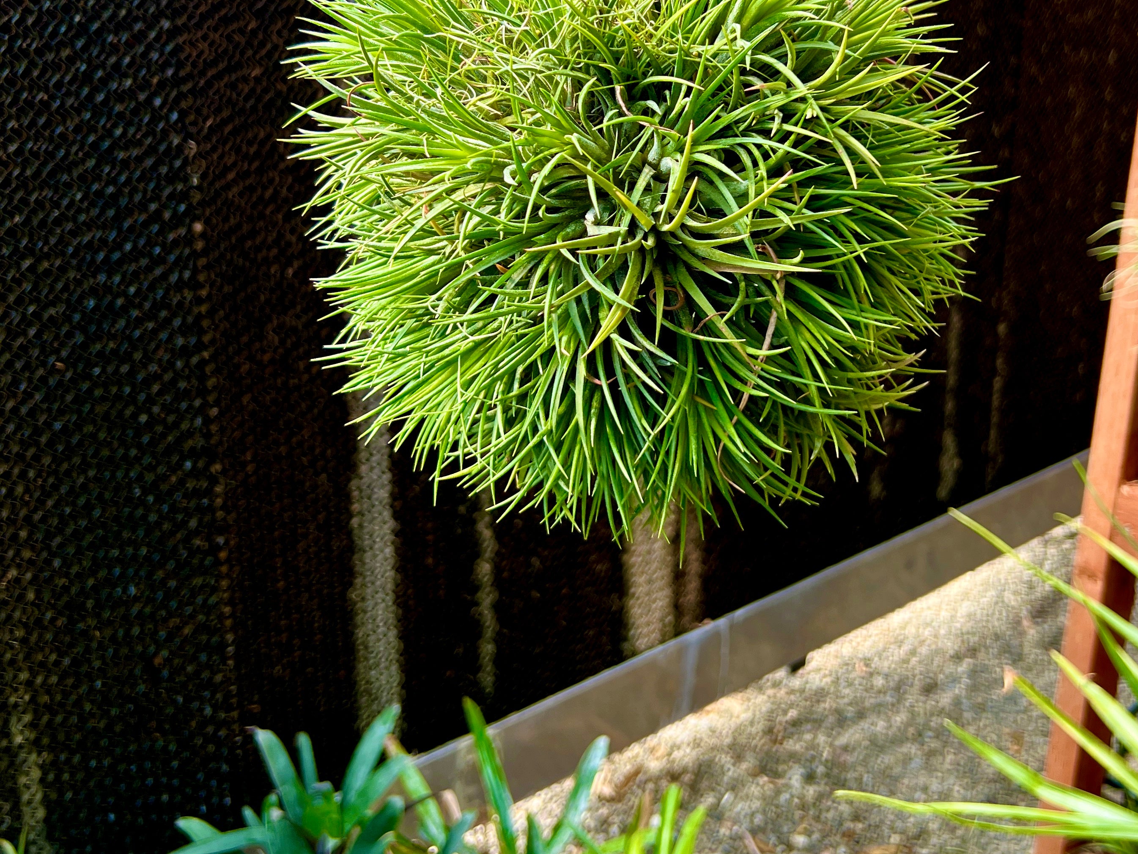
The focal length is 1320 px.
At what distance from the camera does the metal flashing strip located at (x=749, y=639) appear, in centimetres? ~129cm.
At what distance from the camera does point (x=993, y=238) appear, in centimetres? ~141cm.
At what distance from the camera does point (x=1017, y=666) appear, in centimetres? ~139cm.
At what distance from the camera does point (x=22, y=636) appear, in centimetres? ~86cm.
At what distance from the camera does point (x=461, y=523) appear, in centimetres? ~105cm.
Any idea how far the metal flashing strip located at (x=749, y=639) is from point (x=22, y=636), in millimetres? ~683mm.
